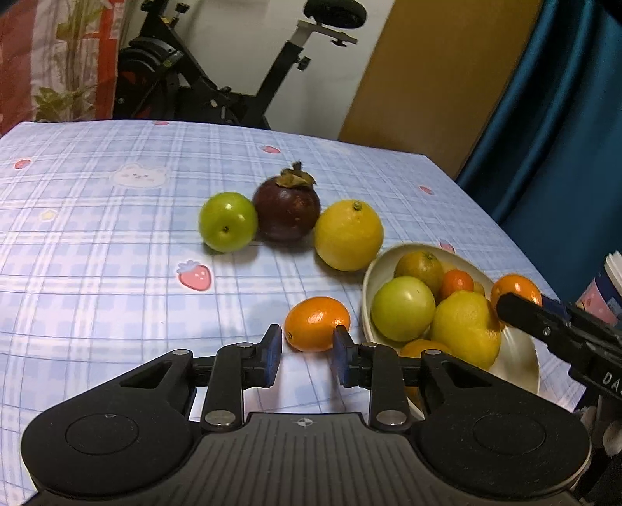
Prompt: How far does the spot at (116, 154) lie from the point of view of this shot? Tell me briefly.
Response: Around 25.9 centimeters.

Prompt: between the spot at (367, 259) and the spot at (438, 76) which is further from camera
Answer in a sentence.
Response: It would be the spot at (438, 76).

Prompt: I need the actual distance from the spot at (116, 154) to the spot at (438, 76), not the on-screen one. Tell me briefly.
Response: ~59.5 centimeters

Prompt: Please compute the straight-line distance between the spot at (502, 151) and the spot at (179, 399). Tell me briefly.
Response: roughly 72.1 centimeters

Prompt: What's the distance to the spot at (179, 399) from the camera position? Answer in a sentence.
Response: It's about 7.3 centimeters away.

